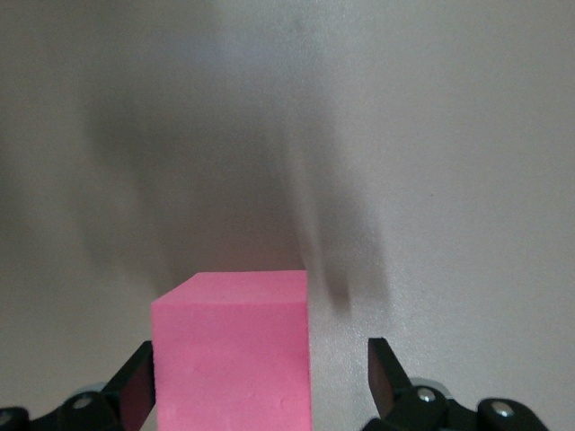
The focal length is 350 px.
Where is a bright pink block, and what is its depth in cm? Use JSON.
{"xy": [231, 351], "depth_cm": 12.5}
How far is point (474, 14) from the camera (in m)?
0.176
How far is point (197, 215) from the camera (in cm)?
18.5
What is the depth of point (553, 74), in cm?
17.6
